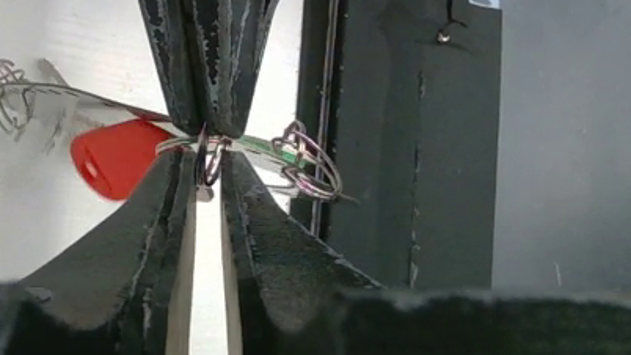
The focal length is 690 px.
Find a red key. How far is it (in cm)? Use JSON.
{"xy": [118, 157], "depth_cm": 37.7}
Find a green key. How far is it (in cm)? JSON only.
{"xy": [295, 154], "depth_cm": 42.0}
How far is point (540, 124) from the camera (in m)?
0.50
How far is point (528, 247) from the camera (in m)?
0.48
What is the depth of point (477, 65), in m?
0.48
